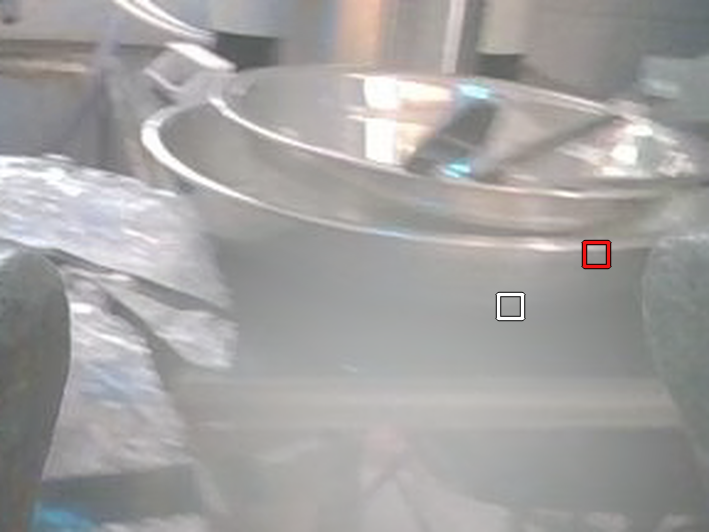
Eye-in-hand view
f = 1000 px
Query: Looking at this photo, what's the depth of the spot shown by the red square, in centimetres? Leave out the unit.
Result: 25.5
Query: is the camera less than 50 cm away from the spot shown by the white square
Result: yep
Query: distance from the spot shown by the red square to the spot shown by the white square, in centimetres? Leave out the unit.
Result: 2.6
